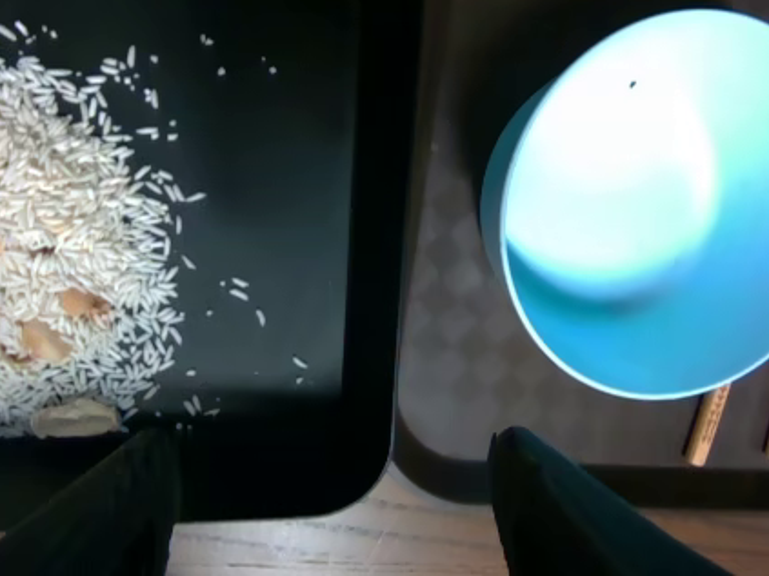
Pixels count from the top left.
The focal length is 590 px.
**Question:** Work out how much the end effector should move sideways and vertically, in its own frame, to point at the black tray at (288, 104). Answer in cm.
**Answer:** Left by 1.4 cm and up by 2.8 cm

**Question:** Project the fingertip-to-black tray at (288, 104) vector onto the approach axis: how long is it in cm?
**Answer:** 13.2 cm

